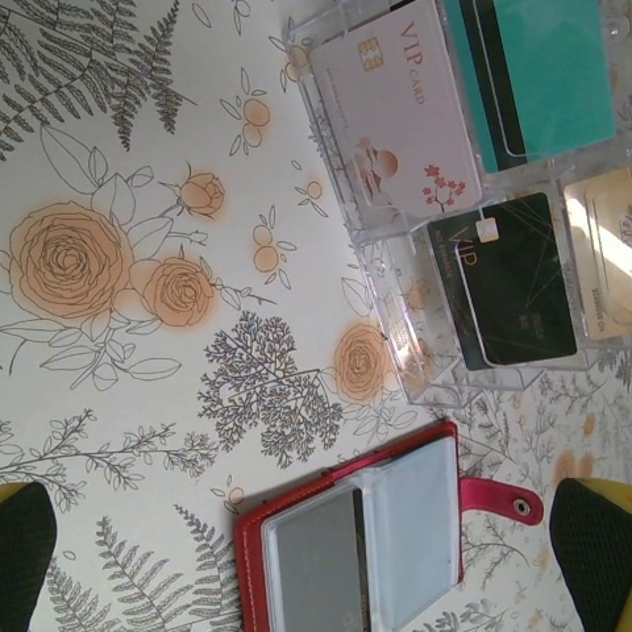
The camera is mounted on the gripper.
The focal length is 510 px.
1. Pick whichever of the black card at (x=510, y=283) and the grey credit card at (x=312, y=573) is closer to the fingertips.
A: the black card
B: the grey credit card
B
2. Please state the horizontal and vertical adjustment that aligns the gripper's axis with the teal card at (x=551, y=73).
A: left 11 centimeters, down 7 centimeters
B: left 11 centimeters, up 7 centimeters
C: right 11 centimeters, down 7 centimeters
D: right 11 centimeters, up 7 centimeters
D
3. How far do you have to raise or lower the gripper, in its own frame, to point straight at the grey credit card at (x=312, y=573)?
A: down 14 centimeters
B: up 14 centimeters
A
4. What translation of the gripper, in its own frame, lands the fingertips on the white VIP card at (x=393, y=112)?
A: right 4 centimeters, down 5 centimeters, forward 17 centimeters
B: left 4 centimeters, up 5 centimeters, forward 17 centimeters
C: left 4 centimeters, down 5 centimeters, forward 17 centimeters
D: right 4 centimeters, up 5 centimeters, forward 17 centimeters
D
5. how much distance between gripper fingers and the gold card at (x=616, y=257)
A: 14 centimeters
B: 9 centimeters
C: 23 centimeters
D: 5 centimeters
C
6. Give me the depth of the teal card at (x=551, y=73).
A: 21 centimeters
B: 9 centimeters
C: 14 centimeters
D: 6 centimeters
A
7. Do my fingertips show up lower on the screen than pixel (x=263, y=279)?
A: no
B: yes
B
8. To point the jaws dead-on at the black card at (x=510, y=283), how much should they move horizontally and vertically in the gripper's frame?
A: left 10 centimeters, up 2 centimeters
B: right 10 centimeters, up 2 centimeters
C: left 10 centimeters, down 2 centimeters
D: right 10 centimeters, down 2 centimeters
D
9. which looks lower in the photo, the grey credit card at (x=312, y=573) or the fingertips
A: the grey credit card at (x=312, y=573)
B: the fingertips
A
